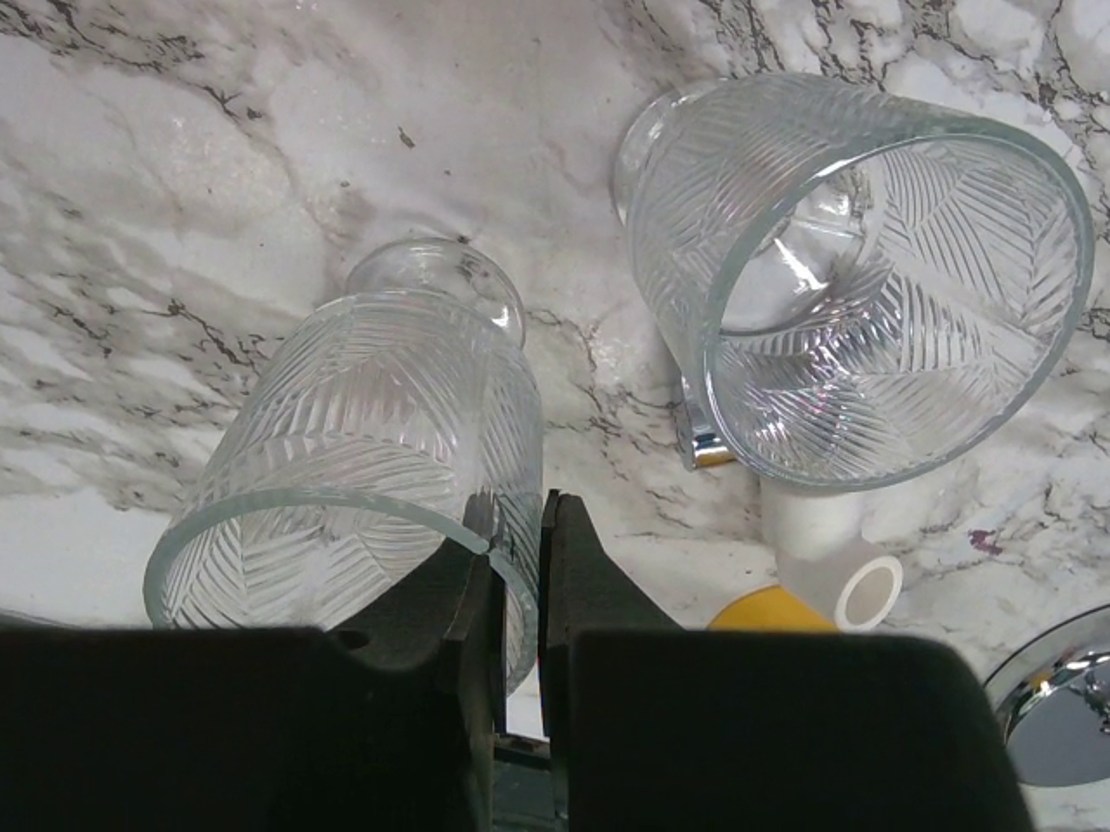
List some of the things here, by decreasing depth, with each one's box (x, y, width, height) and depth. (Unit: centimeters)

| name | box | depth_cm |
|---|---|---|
| yellow plastic object | [708, 586, 128, 47] | 31.7 |
| white plastic tube | [761, 478, 143, 155] | 24.7 |

